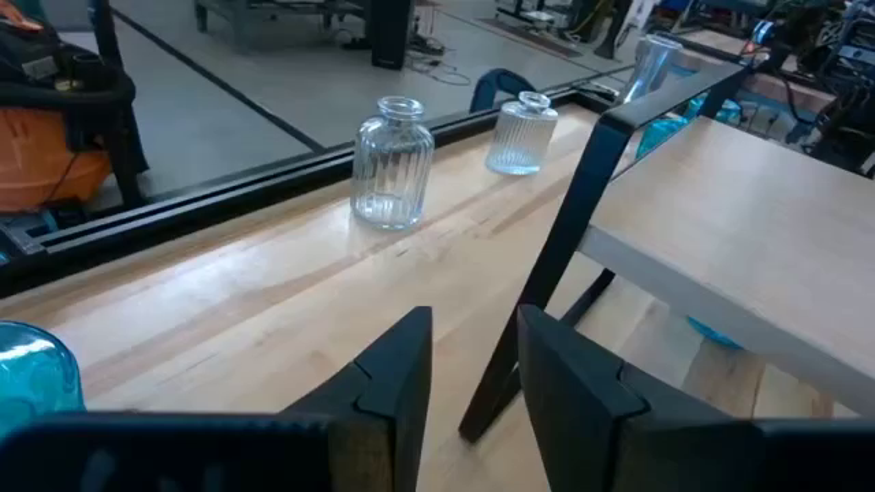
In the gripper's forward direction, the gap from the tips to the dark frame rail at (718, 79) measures 0.126 metres.
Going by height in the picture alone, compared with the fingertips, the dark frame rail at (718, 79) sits higher.
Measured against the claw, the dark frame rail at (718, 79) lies right.
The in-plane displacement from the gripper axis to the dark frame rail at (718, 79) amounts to 0.121 metres right and 0.060 metres up.
